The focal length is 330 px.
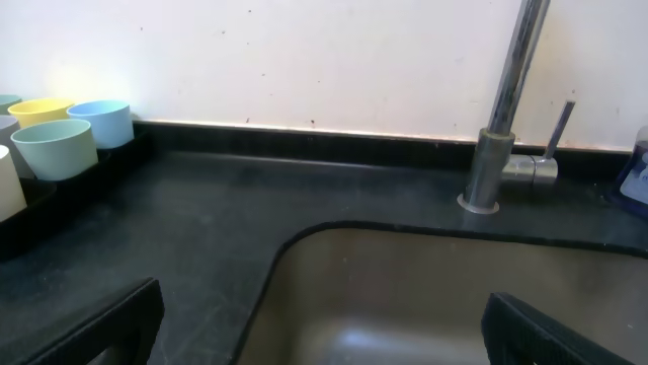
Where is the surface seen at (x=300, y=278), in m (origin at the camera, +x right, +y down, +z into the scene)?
(-0.022, 0.092, 0.328)

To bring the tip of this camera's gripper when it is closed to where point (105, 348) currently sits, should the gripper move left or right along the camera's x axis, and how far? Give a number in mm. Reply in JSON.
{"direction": "left", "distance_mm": 49}

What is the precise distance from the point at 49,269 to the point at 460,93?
1.667ft

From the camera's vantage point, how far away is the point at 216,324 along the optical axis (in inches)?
10.00

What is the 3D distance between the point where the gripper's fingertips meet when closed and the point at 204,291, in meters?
0.219

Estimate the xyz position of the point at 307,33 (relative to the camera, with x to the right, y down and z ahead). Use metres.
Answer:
(-0.020, -0.201, 0.439)

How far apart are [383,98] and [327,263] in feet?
0.823

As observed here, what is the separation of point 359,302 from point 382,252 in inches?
2.26

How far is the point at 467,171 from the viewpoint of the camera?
1.545 ft

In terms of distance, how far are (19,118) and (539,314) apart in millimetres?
565

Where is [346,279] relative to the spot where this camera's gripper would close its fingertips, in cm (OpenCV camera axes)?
(2.4, 6.0, 23.8)

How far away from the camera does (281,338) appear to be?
0.278m

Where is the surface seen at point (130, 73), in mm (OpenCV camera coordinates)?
(-289, -169, 496)

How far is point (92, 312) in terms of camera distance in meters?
0.076

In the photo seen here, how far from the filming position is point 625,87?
1.395 ft

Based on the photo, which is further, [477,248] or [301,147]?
[301,147]

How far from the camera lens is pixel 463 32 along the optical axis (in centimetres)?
41.6

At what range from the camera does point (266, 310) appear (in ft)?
0.927

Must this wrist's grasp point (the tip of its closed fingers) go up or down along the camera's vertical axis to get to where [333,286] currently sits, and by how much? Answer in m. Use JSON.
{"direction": "down", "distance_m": 0.066}

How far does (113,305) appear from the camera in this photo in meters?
0.079

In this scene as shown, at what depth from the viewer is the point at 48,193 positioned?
0.350m

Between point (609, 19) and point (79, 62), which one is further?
point (79, 62)

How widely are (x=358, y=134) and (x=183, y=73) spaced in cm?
27.2

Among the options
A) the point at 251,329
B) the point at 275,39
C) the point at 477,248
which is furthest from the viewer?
the point at 275,39

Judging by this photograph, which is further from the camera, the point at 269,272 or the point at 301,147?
the point at 301,147

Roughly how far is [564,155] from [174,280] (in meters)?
0.506

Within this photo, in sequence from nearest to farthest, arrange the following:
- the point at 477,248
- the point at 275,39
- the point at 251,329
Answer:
the point at 251,329, the point at 477,248, the point at 275,39
